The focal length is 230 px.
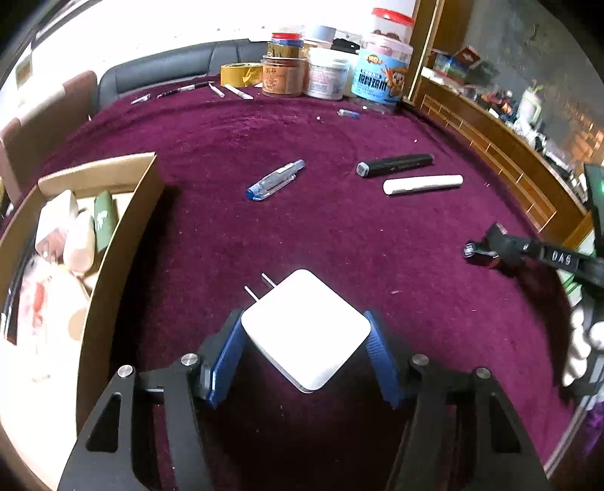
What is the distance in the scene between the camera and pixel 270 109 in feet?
1.006

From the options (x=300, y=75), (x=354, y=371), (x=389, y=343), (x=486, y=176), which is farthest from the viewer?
(x=300, y=75)

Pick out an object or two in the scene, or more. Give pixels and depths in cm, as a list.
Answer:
- square white plug adapter (307, 329): 9.9 cm

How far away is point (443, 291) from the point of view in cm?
15.0

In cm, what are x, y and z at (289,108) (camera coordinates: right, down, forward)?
(-2.1, -23.6, 31.8)

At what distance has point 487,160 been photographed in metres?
0.666

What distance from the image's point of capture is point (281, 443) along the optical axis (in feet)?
0.279

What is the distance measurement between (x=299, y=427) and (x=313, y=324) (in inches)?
2.17

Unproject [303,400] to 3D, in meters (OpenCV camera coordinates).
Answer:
(0.000, 0.073, 0.100)

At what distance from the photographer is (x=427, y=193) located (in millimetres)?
223

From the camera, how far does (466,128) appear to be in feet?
2.383

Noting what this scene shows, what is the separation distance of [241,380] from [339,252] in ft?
0.338

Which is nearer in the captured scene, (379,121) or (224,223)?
(224,223)

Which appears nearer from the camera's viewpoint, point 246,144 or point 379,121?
point 246,144

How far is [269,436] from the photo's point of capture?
0.087 metres

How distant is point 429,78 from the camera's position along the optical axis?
2.814 ft

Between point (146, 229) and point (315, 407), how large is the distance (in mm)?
165

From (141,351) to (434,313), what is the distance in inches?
7.35
